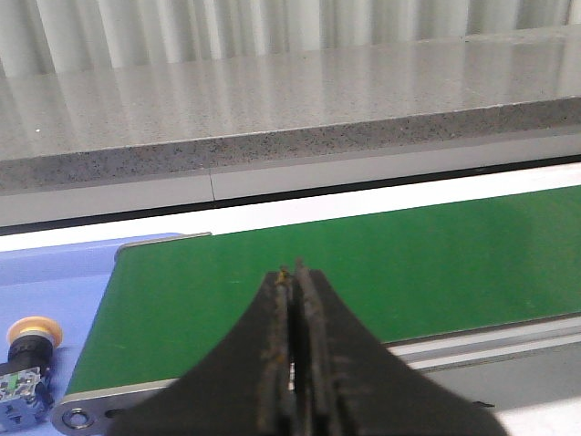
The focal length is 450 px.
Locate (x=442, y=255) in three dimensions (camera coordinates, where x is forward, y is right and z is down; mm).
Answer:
(323, 109, 27)

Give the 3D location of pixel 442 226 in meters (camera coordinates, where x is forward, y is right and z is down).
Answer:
(0.359, 0.121, 0.007)

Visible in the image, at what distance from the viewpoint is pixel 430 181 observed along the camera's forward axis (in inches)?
23.45

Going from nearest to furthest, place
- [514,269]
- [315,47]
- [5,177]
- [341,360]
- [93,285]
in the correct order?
1. [341,360]
2. [514,269]
3. [93,285]
4. [5,177]
5. [315,47]

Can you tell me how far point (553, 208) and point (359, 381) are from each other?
0.368 meters

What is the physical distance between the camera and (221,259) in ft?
1.119

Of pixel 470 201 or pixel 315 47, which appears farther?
pixel 315 47

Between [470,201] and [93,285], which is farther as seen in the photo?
[93,285]

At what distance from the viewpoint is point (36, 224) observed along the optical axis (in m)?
0.553

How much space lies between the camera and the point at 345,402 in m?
0.059

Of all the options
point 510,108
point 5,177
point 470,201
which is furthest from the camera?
point 510,108

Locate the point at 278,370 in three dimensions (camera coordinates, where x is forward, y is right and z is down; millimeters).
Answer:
(70, -2, 23)

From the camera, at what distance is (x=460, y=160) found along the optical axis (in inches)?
23.23

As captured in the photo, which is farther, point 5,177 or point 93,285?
point 5,177

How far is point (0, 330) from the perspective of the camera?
0.395m

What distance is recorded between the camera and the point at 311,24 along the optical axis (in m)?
1.019

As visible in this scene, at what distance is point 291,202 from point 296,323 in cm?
45.6

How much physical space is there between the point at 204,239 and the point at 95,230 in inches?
9.20

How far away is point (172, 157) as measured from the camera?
52.7 centimetres

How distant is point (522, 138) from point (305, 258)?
0.405 metres

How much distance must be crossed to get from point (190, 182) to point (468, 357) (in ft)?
1.263

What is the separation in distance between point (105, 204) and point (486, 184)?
1.550ft

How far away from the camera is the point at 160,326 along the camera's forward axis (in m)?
0.282
